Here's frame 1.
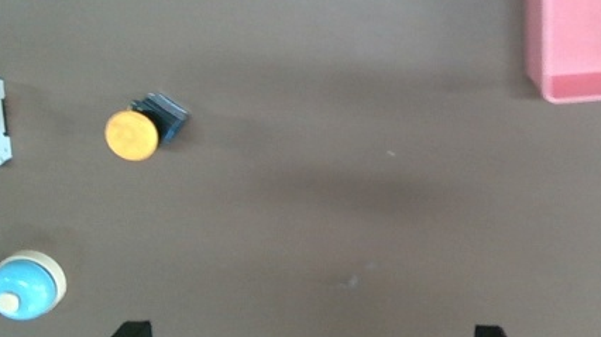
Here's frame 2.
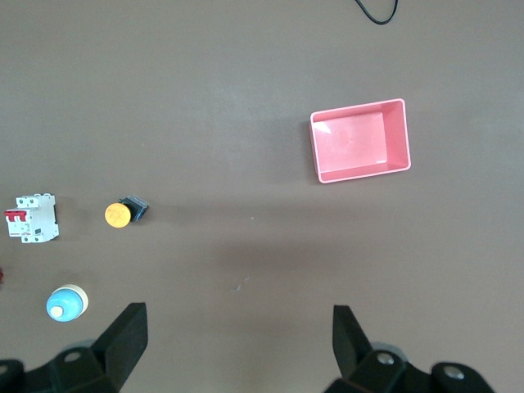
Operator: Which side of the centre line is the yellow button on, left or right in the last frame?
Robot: left
